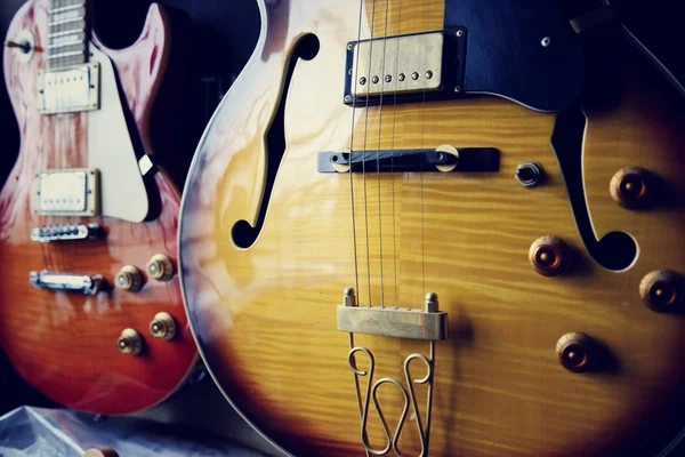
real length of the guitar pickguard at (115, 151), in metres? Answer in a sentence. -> The estimated length of the guitar pickguard at (115, 151) is 0.172 metres.
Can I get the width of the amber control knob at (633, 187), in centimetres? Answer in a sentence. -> The width of the amber control knob at (633, 187) is 2.9 centimetres.
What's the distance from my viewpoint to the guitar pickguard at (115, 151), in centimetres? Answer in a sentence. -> The camera sees the guitar pickguard at (115, 151) at a depth of 95.7 centimetres.
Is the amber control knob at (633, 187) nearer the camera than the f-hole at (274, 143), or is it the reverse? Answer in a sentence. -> Between the amber control knob at (633, 187) and the f-hole at (274, 143), the lens is nearest to the amber control knob.
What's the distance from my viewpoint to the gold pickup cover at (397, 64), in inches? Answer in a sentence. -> From the lens, the gold pickup cover at (397, 64) is about 30.4 inches away.
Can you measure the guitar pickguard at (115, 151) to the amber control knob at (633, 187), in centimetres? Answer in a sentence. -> The 3D distance between the guitar pickguard at (115, 151) and the amber control knob at (633, 187) comes to 50.2 centimetres.
